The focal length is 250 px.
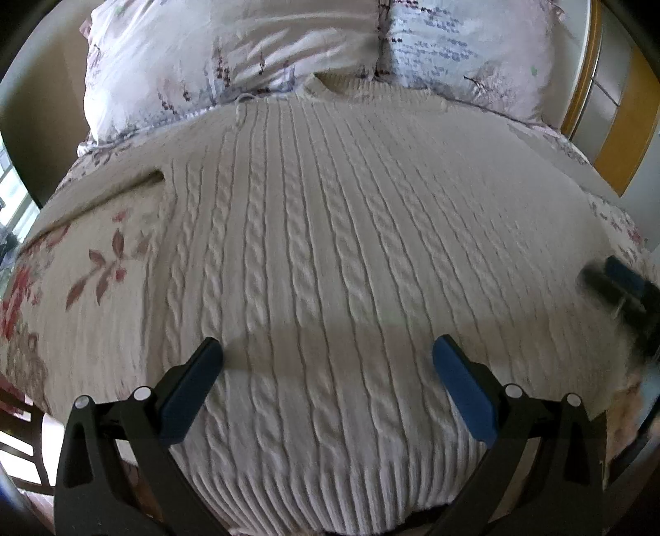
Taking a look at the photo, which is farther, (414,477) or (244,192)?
(244,192)

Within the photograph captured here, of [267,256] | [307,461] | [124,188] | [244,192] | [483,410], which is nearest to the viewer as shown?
[483,410]

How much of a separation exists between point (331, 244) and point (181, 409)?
0.12 metres

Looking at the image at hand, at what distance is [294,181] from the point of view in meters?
0.18

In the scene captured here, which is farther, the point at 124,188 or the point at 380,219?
the point at 124,188

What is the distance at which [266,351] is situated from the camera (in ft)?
0.36

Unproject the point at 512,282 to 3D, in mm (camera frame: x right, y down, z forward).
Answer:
(122, 9, 135)

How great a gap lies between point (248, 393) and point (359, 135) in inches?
9.31

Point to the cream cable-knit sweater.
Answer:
(330, 256)

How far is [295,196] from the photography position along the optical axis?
0.17 metres

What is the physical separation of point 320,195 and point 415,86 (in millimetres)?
340

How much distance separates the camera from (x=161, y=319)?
11.6 centimetres

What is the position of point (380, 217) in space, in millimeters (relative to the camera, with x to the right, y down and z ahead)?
(34, -34, 161)

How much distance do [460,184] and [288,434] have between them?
8.61 inches

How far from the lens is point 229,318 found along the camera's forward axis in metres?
0.12

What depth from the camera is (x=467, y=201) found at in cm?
17.6

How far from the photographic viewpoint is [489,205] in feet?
0.58

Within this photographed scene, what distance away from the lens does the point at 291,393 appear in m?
0.10
